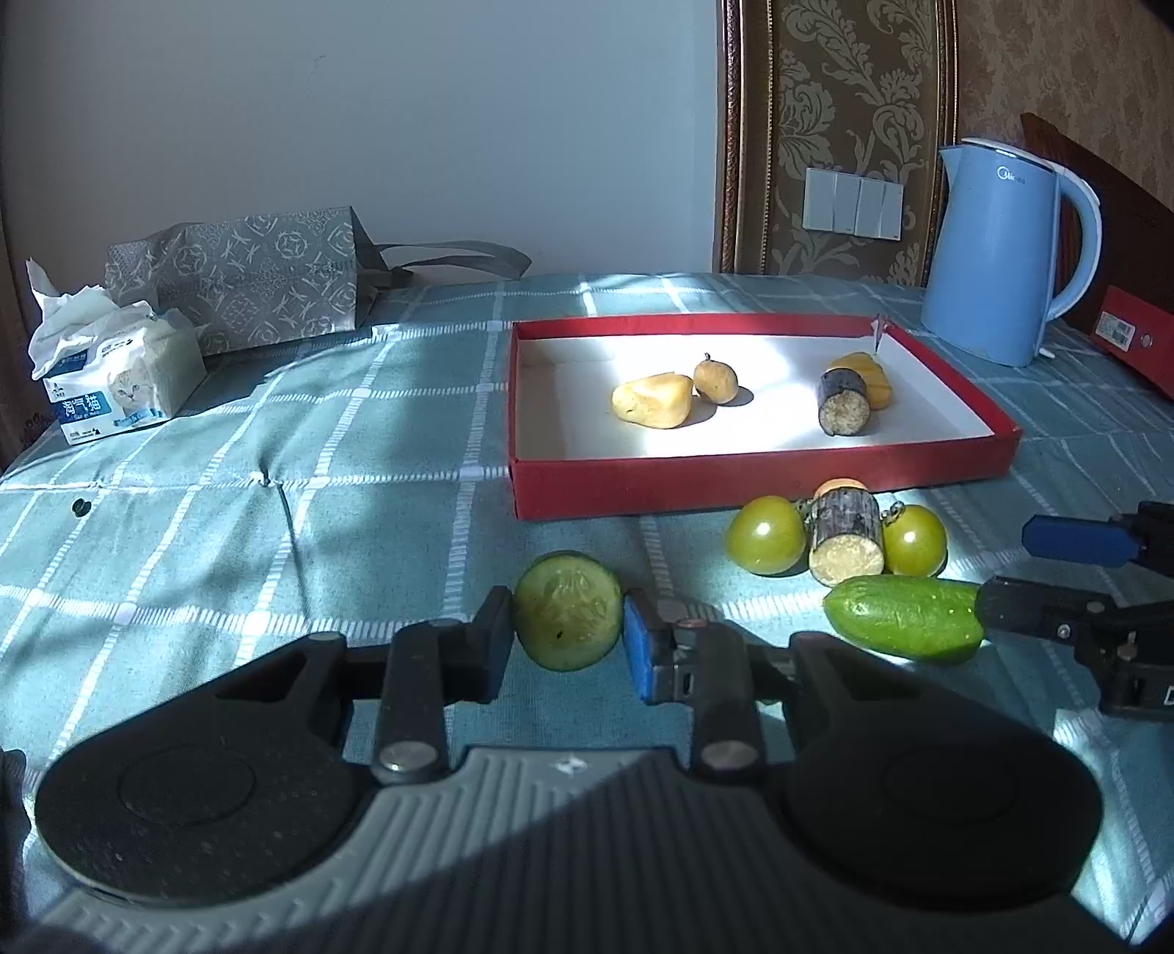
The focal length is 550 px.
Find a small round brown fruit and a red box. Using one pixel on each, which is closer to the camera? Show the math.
Small round brown fruit: at (715, 379), depth ≈ 33.2 cm
Red box: at (577, 461), depth ≈ 23.7 cm
Compare the depths: 23.7 < 33.2
Answer: red box
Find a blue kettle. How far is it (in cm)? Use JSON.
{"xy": [992, 303], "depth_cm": 41.9}
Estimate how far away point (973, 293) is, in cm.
43.0
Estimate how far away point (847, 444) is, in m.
0.309
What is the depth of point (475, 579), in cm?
22.9
